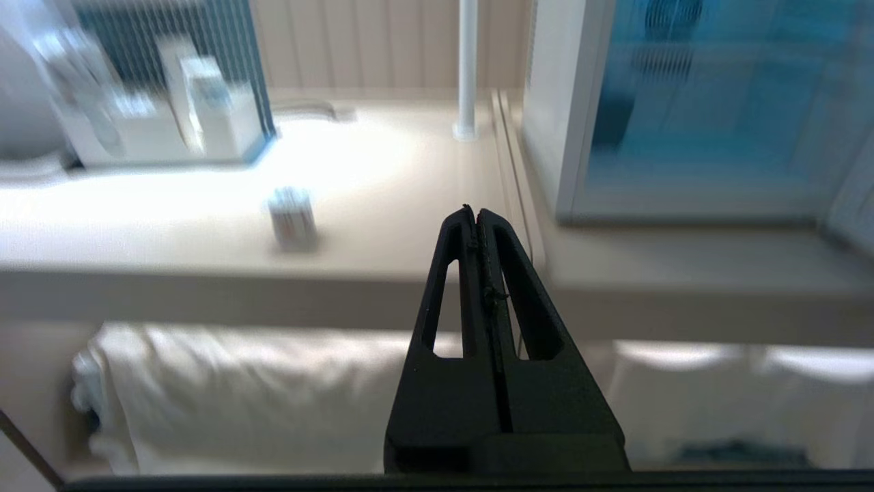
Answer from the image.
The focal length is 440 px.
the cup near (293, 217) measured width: 2.0 in
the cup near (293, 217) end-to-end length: 3.1 in
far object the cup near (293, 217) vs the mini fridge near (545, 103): The mini fridge
